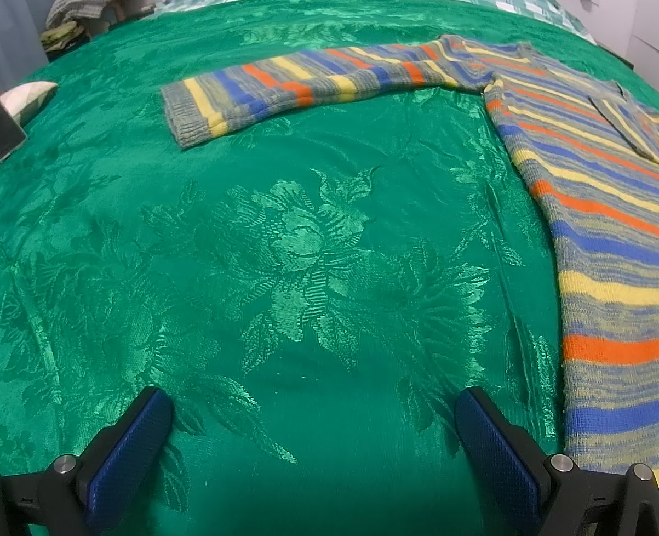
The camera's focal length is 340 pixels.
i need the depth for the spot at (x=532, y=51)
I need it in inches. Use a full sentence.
Along the camera's viewing axis, the spot at (x=532, y=51) is 12.2 inches out.
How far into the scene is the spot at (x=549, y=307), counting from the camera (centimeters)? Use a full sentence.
The spot at (x=549, y=307) is at a depth of 11.3 centimeters.
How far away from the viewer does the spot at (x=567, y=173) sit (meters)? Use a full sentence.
In this image, the depth of the spot at (x=567, y=173) is roughly 0.162 meters.
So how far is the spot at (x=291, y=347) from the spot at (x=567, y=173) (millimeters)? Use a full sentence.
The segment joining the spot at (x=291, y=347) and the spot at (x=567, y=173) has a length of 185 millimeters.
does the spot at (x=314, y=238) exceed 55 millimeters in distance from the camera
Yep.
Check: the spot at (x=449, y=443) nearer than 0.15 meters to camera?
Yep.
